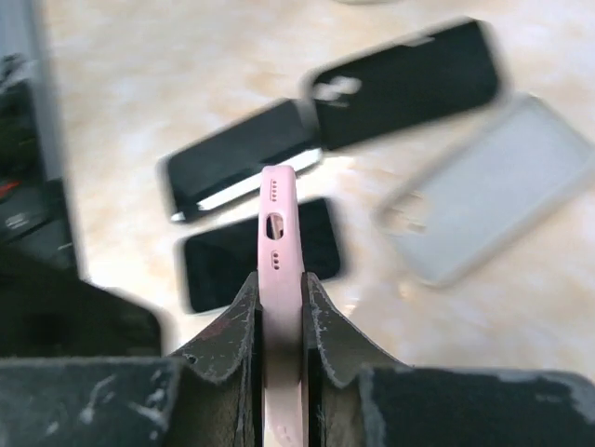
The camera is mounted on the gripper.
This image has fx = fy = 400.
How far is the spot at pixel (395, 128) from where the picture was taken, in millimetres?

326 millimetres.

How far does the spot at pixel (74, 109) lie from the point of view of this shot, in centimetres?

46.6 centimetres.

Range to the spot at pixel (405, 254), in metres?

0.304 metres.

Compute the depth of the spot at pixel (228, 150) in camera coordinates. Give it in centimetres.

37.3 centimetres.

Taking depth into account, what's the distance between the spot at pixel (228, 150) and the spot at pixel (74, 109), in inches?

8.9 inches.

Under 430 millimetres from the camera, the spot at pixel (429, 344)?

Yes.

